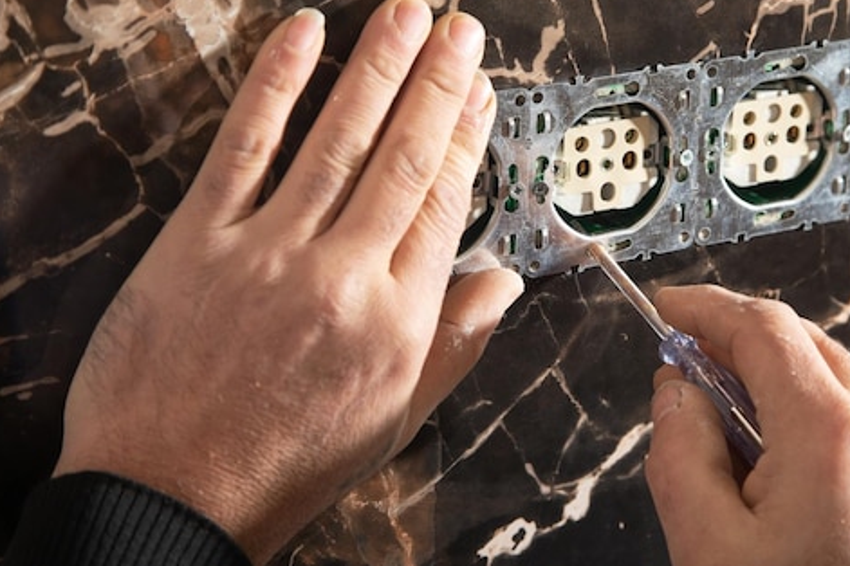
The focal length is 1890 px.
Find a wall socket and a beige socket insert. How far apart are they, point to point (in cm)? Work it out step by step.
Wall socket: at (668, 159), depth ≈ 80.8 cm
Beige socket insert: at (607, 163), depth ≈ 80.0 cm
Difference across the image ≈ 2.7 cm
Depth difference = 80.8 − 80.0 = 0.8 cm
Total distance = √(difference across the image² + depth difference²) = √(2.7² + 0.8²) = 2.8 cm
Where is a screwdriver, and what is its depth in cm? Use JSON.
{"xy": [693, 365], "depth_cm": 73.1}
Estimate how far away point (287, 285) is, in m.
0.690
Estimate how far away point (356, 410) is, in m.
0.705
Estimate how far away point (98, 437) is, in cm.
68.4
